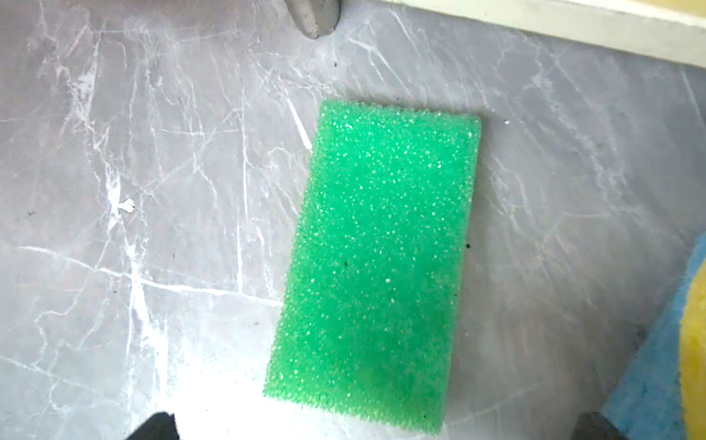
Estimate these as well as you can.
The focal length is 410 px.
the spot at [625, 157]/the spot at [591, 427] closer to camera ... spot at [591, 427]
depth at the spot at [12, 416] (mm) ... 202
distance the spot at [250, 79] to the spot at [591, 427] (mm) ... 191
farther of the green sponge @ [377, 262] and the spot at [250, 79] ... spot at [250, 79]
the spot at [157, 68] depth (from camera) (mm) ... 218
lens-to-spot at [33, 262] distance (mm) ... 213
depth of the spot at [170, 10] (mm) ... 223
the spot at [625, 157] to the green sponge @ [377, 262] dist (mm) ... 115
